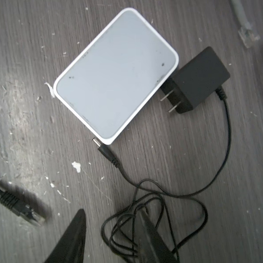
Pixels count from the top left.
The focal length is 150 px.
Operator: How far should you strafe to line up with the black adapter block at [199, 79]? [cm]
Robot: right 8.2 centimetres
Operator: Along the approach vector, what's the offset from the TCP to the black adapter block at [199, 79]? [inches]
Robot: ~3.1 inches
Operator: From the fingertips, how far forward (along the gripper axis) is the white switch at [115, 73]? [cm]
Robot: ~7.9 centimetres
